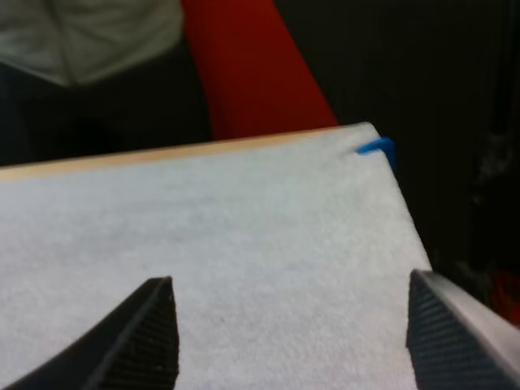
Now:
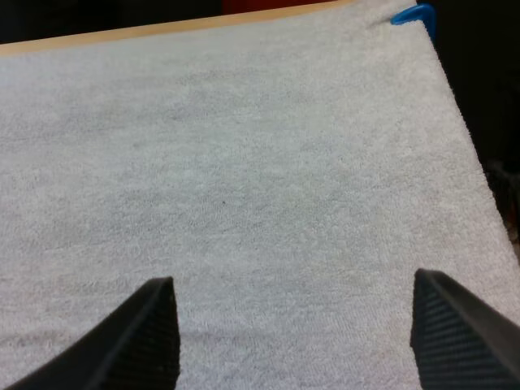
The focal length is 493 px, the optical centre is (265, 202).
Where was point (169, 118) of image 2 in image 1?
[171, 239]
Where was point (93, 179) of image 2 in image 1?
[105, 298]
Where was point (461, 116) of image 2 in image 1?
[419, 238]
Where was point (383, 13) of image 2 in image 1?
[350, 144]
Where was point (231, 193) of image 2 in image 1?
[228, 310]
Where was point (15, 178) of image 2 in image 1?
[35, 298]
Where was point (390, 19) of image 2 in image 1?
[356, 150]
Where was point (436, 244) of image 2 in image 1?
[403, 356]
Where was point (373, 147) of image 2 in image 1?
[347, 267]
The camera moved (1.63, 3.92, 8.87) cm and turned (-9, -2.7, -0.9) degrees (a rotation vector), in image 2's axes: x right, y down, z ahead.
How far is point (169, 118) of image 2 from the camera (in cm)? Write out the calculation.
Same point in image 1: (171, 239)
Lens distortion: small
Corrected for the turn = (171, 239) rotated by (9, 2.7, 0.9) degrees = (195, 160)
Parallax in y = 160 - 118 = 42 px
Pixels from centre = 160 - 202 = -42 px
Depth = (focal length · move down - pixels from centre · move ahead) / parallax = (493 · 3.92 - (-42) · 8.87) / 42 = (1932.56 - (-372.54)) / 42 = 2305.1 / 42 = 54.9 cm
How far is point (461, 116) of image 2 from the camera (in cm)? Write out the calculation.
Same point in image 1: (419, 238)
Lens distortion: small
Corrected for the turn = (419, 238) rotated by (9, 2.7, 0.9) degrees = (445, 163)
Parallax in y = 163 - 116 = 47 px
Pixels from centre = 163 - 202 = -39 px
Depth = (focal length · move down - pixels from centre · move ahead) / parallax = (493 · 3.92 - (-39) · 8.87) / 47 = (1932.56 - (-345.93)) / 47 = 2278.49 / 47 = 48.5 cm
